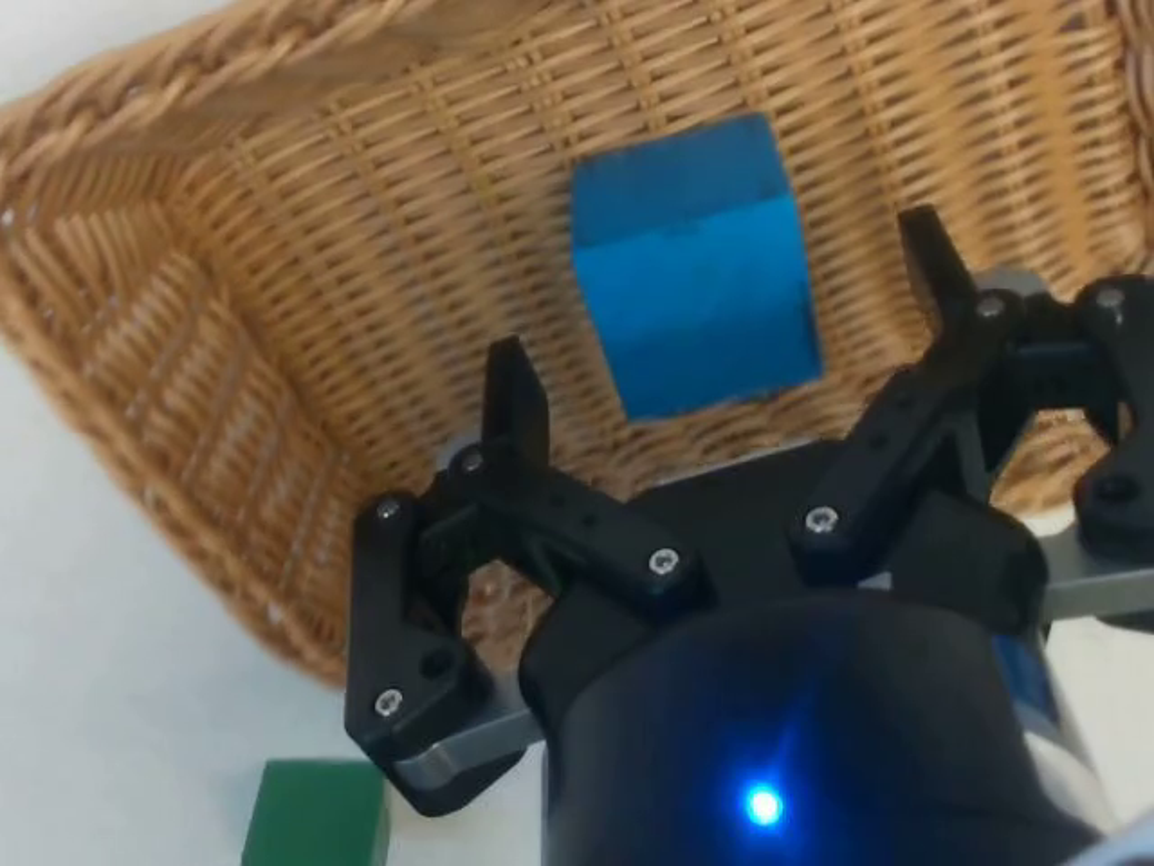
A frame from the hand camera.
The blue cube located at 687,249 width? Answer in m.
~0.050 metres
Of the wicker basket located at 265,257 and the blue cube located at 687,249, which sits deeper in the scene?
the wicker basket
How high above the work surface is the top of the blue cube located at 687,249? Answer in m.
~0.067 metres
